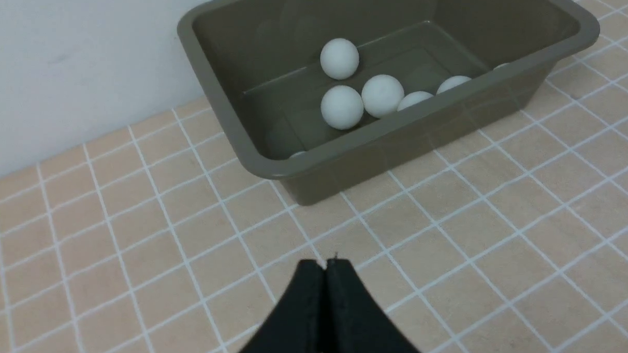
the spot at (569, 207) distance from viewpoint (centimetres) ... 36.9
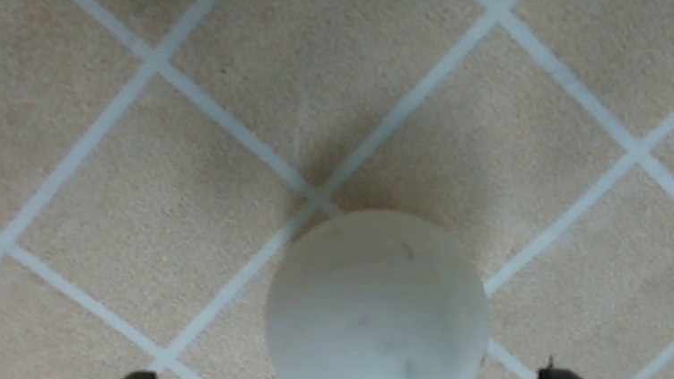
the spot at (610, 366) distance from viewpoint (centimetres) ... 17.1
